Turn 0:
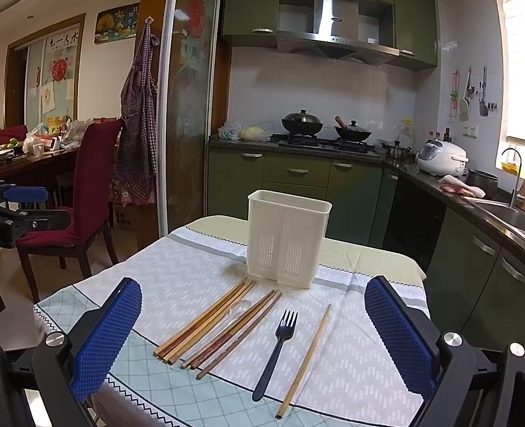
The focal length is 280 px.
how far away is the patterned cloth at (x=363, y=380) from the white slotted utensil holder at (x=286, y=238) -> 269 mm
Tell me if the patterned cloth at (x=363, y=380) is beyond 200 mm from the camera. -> yes
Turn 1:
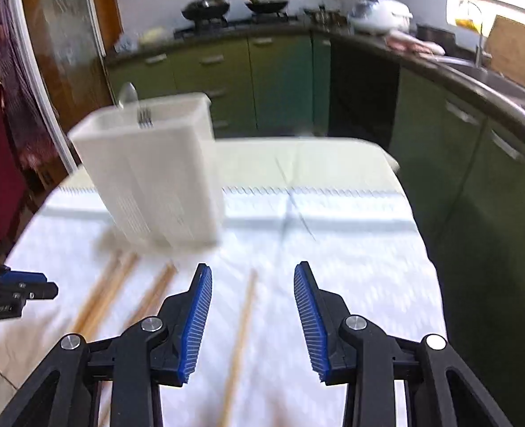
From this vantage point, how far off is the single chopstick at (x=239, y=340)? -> 225 mm
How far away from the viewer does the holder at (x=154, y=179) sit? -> 243 mm
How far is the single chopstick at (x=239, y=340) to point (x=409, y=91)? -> 907 mm
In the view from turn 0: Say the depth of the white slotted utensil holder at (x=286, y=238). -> 477 mm
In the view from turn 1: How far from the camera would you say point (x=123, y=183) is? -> 250 mm
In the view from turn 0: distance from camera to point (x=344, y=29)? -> 1725 mm
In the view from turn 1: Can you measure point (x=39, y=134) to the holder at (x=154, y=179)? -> 1155 mm
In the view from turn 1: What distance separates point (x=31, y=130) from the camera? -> 865 mm
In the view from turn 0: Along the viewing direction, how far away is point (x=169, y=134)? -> 1258 mm
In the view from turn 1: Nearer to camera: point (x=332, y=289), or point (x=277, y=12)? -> point (x=332, y=289)
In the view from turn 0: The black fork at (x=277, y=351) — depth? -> 352 mm
